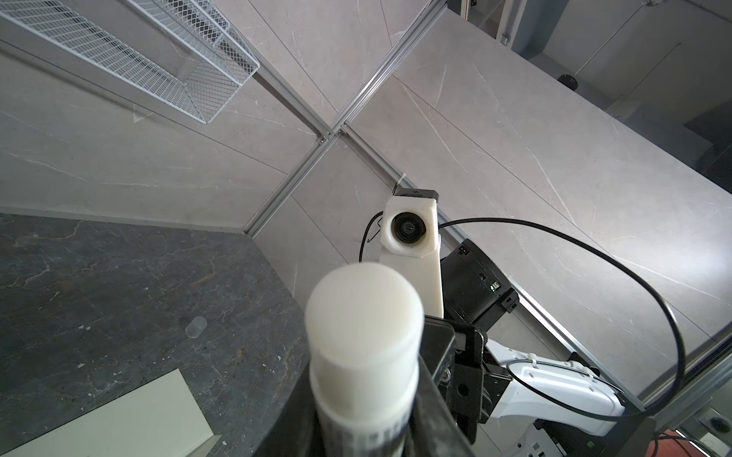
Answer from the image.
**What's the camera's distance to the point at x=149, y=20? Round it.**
38 centimeters

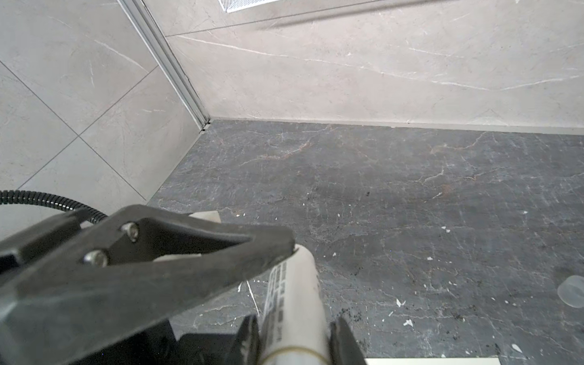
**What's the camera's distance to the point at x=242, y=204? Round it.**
57 centimeters

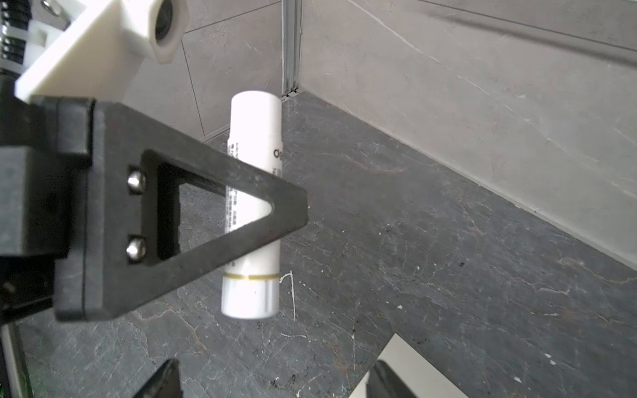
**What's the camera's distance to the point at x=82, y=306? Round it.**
7 centimeters

